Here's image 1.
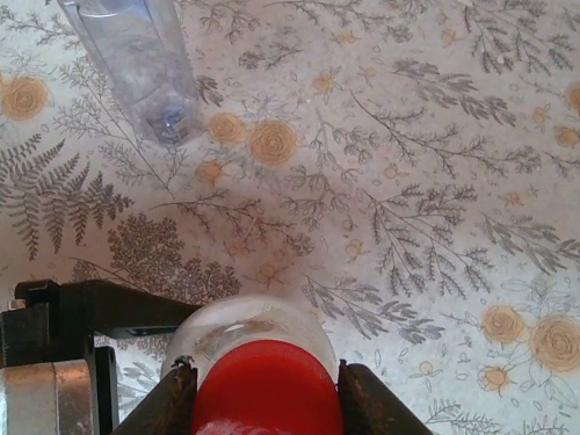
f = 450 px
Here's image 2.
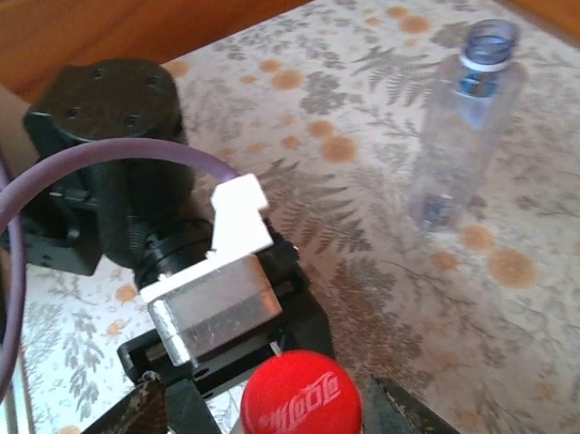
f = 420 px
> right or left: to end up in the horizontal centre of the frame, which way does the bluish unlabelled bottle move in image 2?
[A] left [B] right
A
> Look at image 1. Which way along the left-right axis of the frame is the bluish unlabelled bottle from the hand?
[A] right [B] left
B
